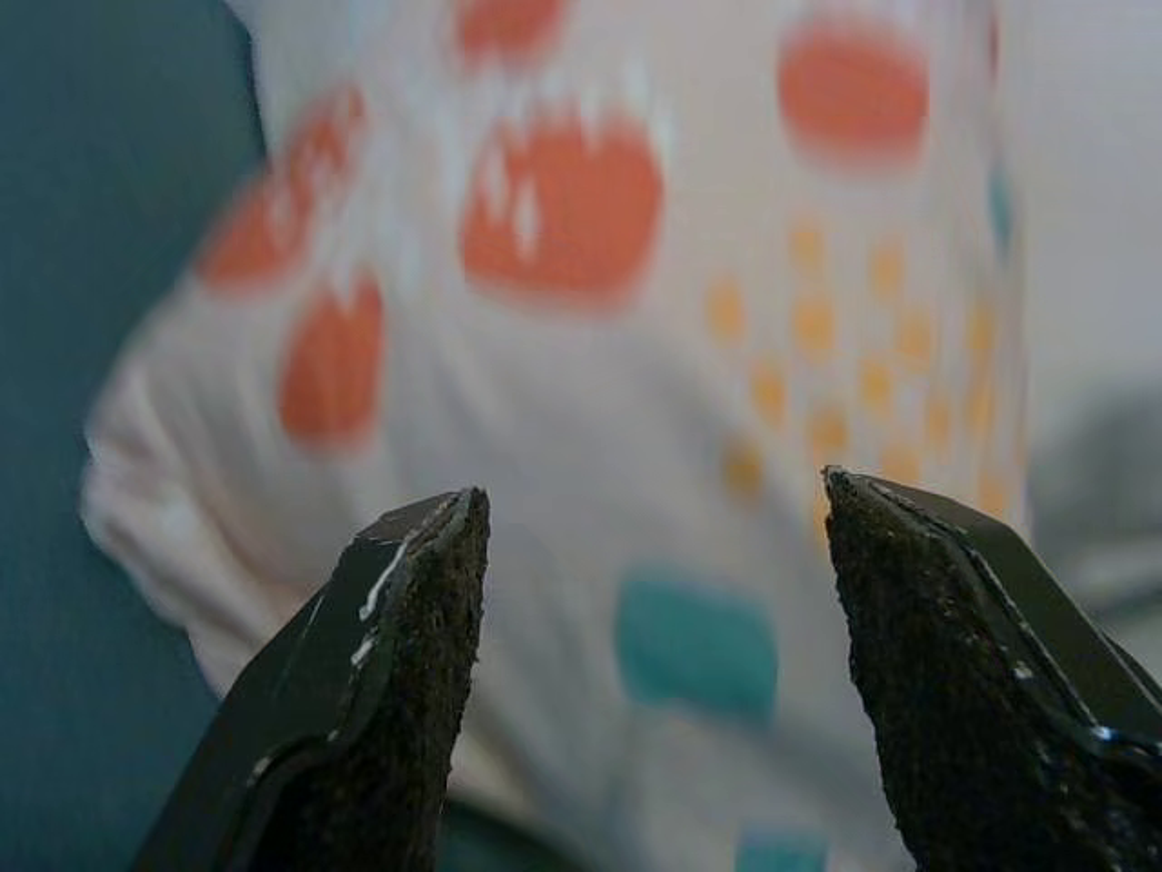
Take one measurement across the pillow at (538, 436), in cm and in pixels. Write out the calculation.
Physical size ≈ 32.4 cm
Endpoints: (89, 436), (1021, 436)
Apparent size = 1021 − 89 = 932 px
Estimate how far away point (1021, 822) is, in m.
0.06
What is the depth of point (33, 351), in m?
0.28
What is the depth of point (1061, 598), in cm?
6.9
